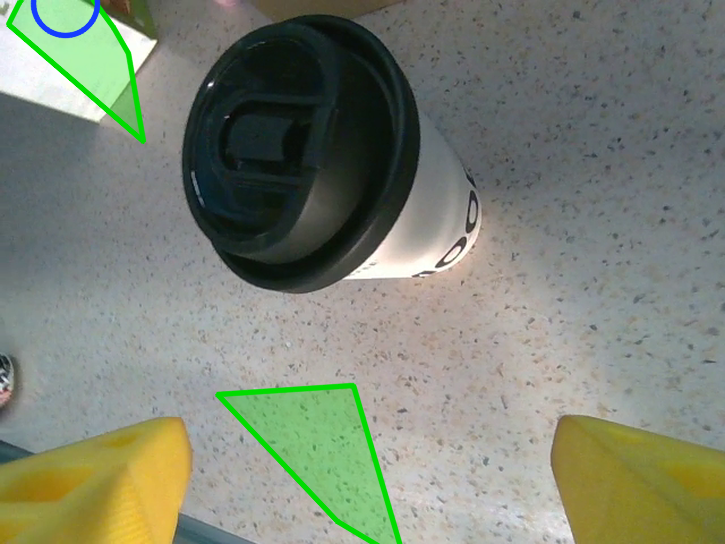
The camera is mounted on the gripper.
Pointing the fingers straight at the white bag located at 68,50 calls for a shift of 247 mm left and 79 mm up.
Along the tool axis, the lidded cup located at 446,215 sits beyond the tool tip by 95 mm.
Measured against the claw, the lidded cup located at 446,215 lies right.
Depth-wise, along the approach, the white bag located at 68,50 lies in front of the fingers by 339 mm.
